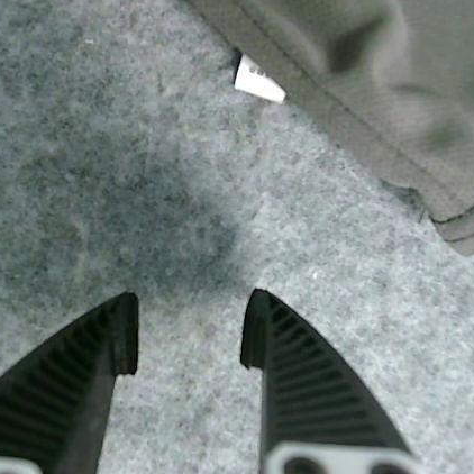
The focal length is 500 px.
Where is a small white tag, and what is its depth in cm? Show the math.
Location: (258, 76)
Edges: (236, 71), (279, 85)
Size in pixels = √((279 − 236)² + (85 − 71)²) = 45 px
Physical size ≈ 1.2 cm
Distance = focal length × physical size ÷ size in pixels = 500 × 1.2 ÷ 45 = 13.3 cm
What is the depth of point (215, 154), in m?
0.14
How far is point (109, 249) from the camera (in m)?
0.14
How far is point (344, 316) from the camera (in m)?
0.14
